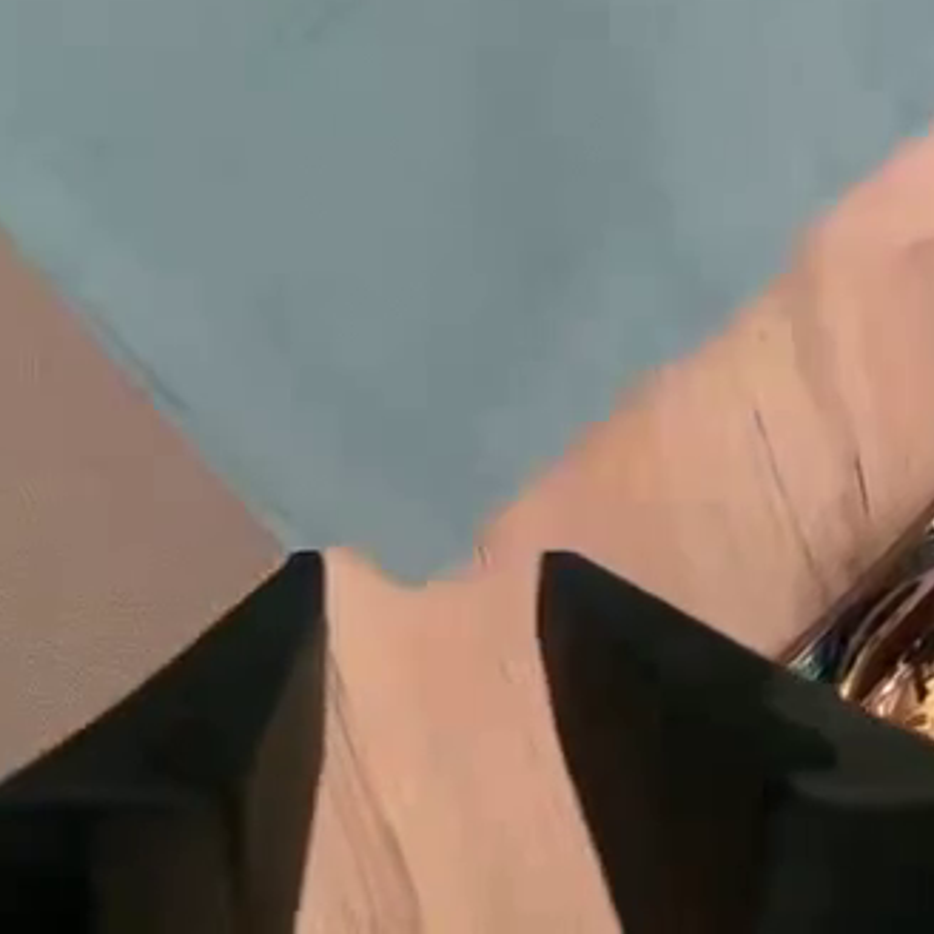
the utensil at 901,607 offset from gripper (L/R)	Right 119mm
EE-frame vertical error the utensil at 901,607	Down 58mm
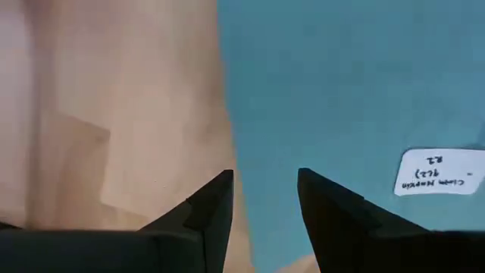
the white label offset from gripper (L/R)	Right 113mm
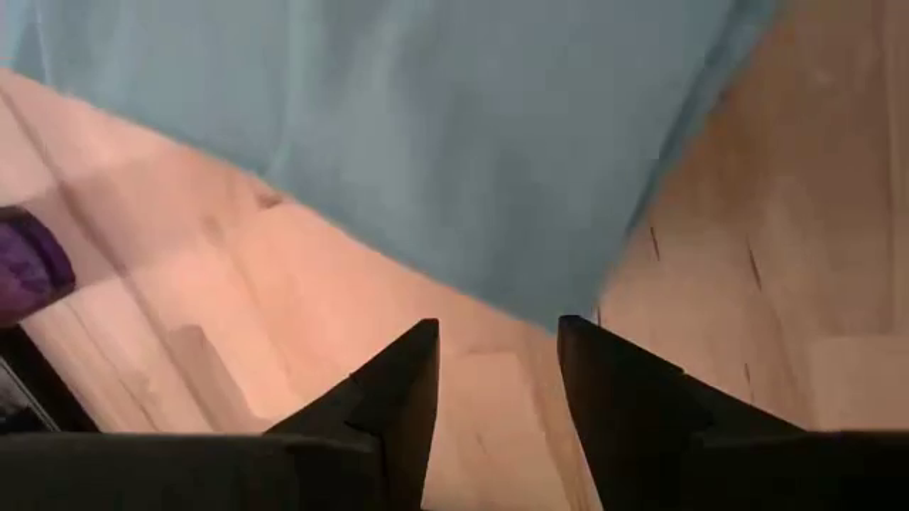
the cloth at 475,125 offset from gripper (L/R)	Left 5mm
